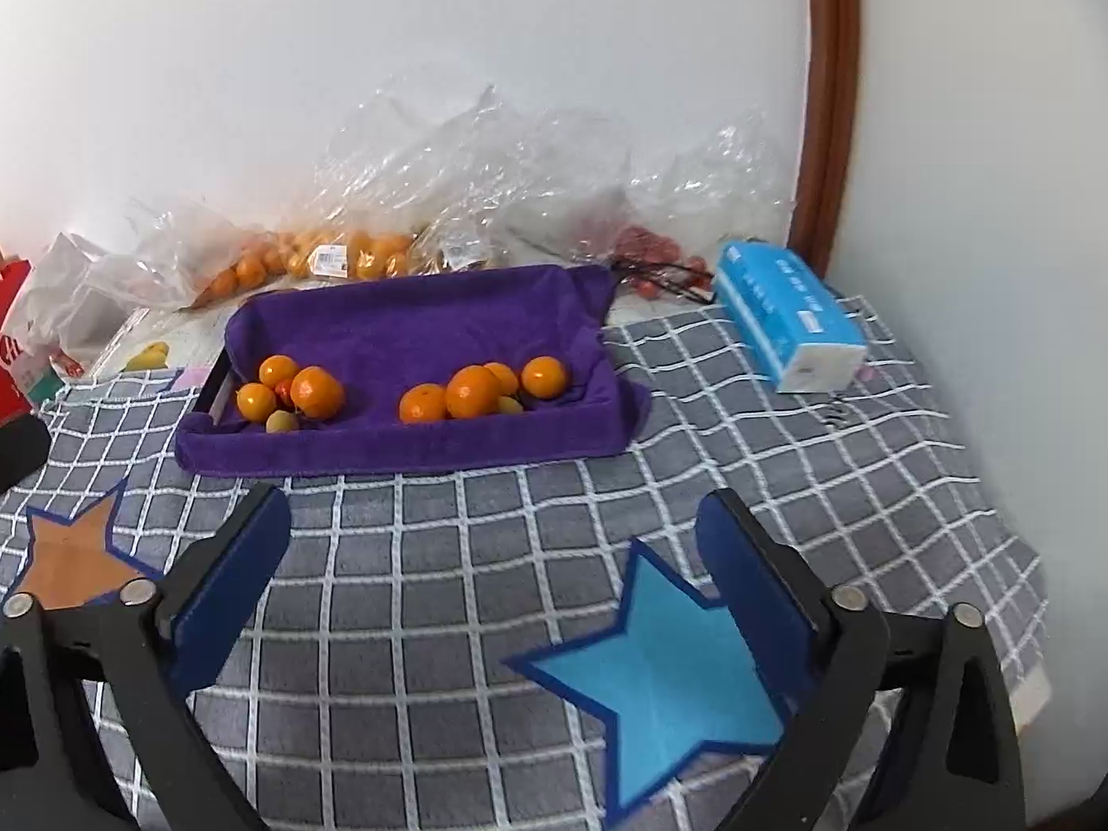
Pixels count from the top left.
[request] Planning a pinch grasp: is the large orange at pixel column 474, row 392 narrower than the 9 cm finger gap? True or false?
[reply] True.
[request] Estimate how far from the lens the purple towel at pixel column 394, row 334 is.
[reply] 46.3 cm.
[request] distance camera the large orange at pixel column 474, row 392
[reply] 33.5 cm.
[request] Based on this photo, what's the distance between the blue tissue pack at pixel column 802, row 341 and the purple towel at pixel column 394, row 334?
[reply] 35.9 cm.
